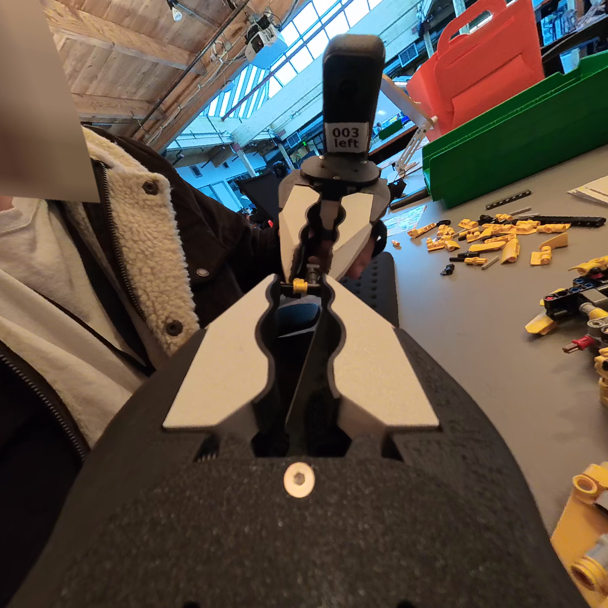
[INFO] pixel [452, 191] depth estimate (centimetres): 47
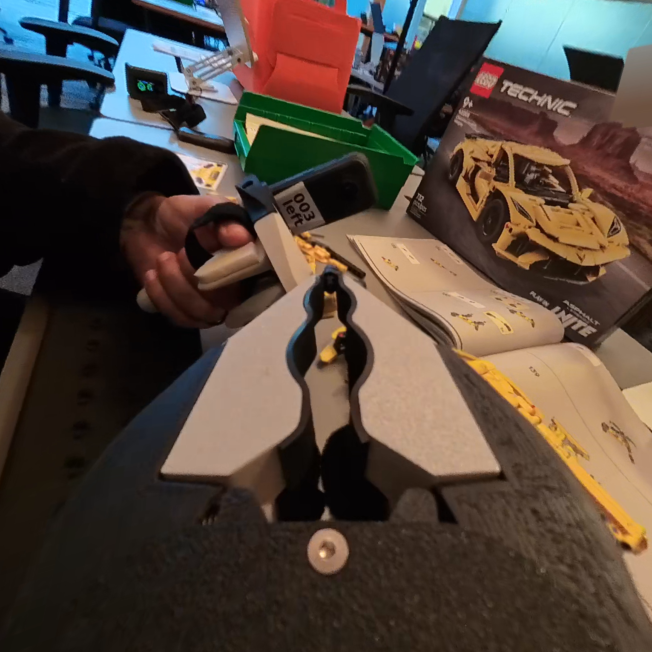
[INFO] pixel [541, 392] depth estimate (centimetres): 33
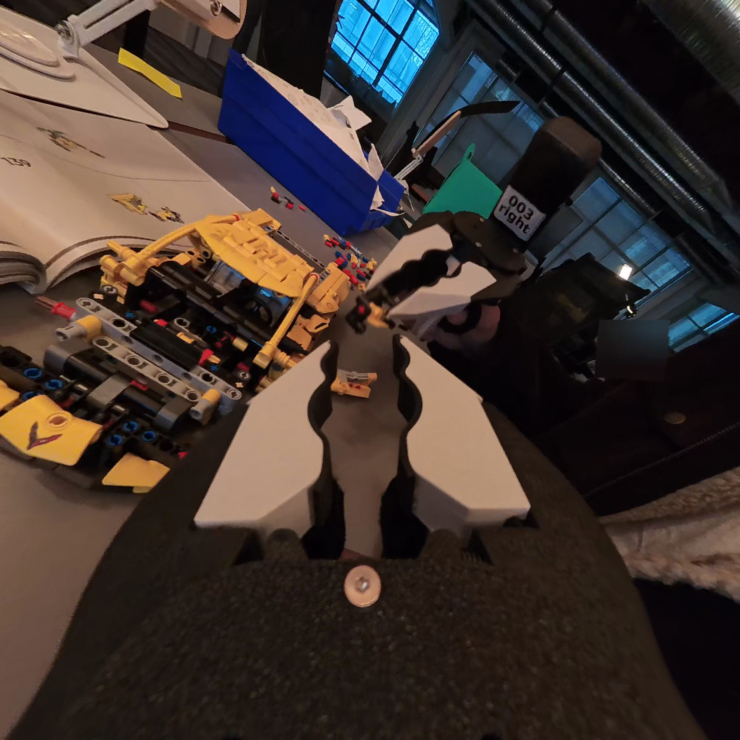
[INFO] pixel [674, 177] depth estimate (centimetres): 433
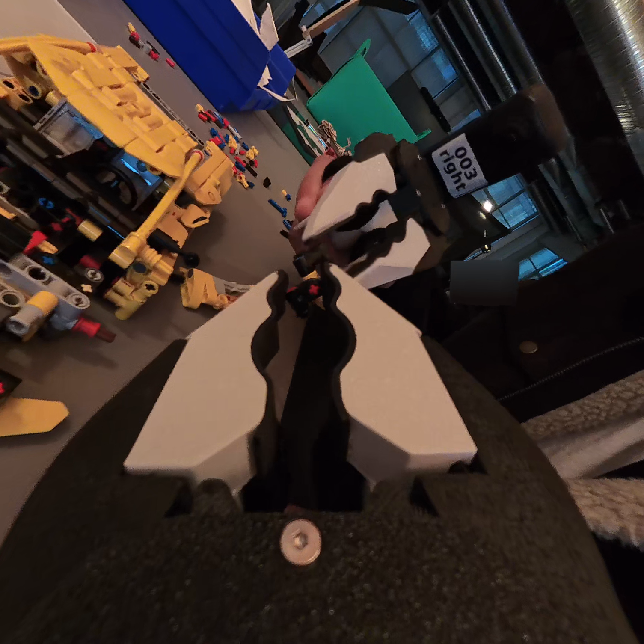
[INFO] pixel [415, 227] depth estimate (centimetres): 22
